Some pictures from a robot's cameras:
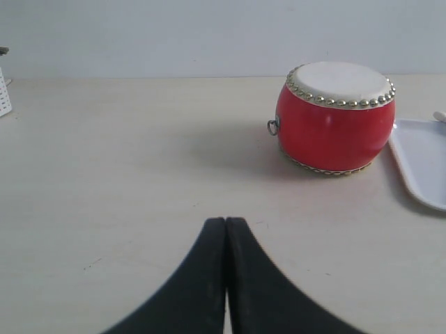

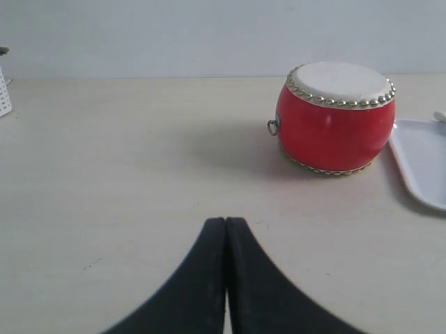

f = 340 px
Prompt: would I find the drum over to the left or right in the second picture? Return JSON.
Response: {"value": "right"}

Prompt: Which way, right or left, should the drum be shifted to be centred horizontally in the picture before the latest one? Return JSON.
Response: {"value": "left"}

